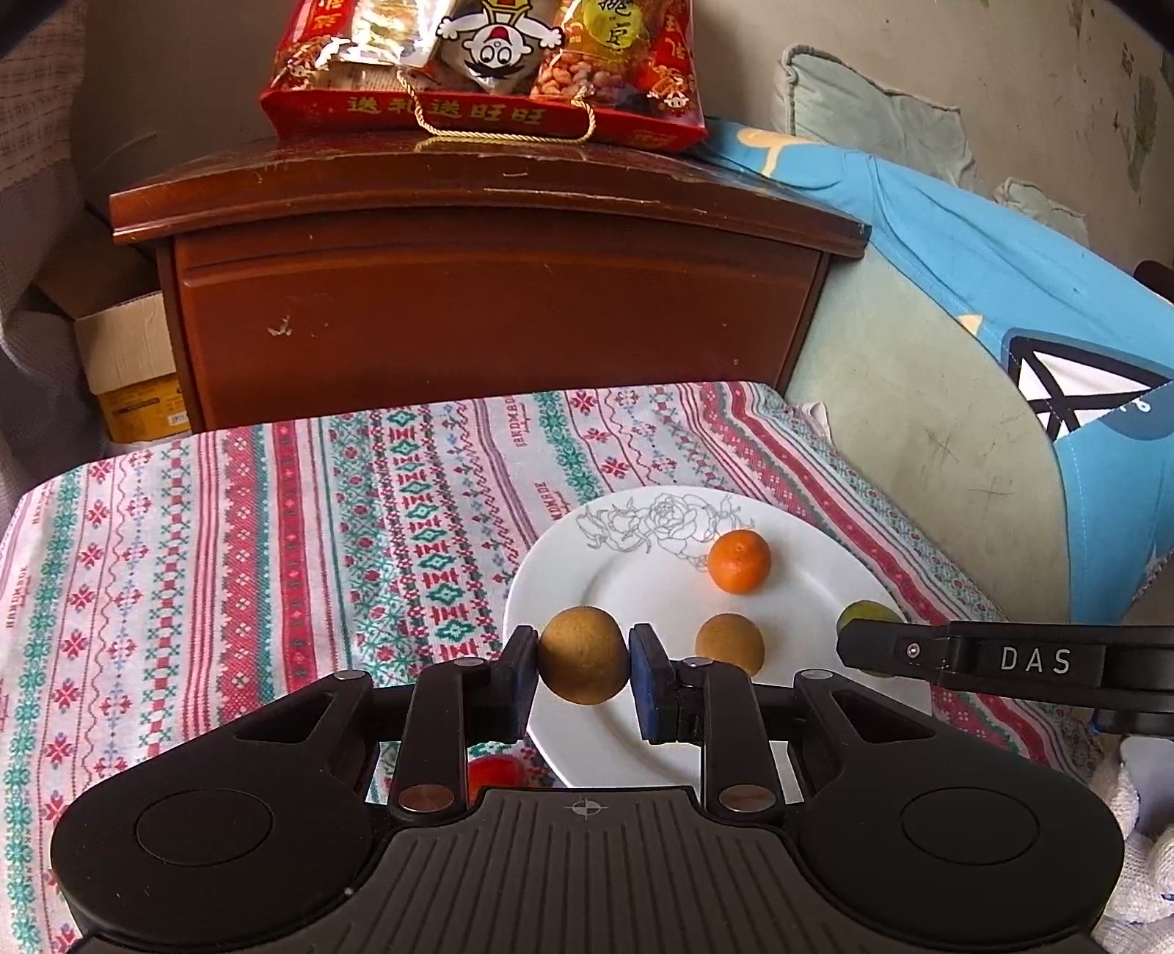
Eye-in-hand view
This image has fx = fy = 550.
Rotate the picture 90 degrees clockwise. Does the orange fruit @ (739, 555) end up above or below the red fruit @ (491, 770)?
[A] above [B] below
[B]
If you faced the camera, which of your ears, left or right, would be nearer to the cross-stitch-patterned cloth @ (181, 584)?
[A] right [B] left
[A]
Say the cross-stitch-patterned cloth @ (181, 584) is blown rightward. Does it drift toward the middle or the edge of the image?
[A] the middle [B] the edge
[A]
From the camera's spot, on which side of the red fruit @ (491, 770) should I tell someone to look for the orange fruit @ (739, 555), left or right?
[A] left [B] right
[B]
